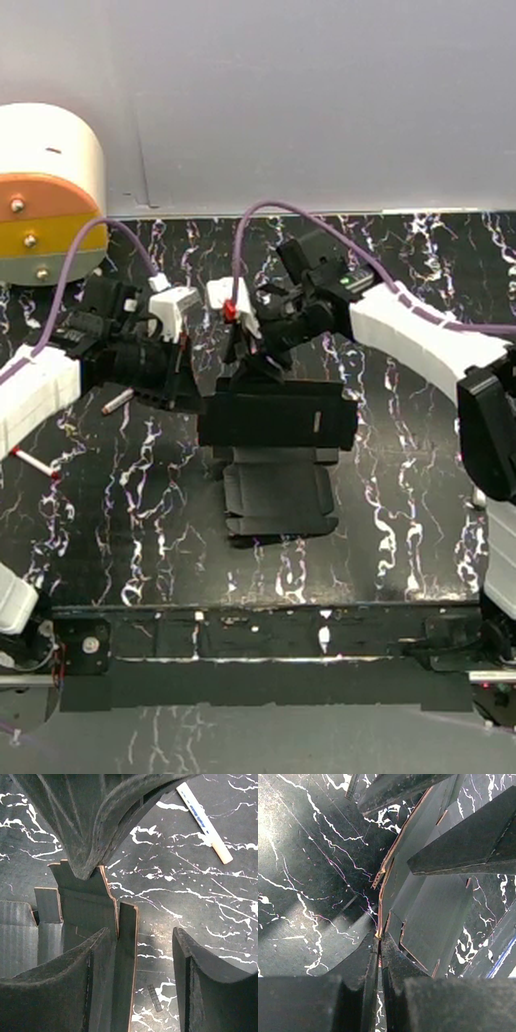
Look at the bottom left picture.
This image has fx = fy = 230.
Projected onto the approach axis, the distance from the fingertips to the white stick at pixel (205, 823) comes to 0.170 metres.
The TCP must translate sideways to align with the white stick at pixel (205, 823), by 0.073 metres right.
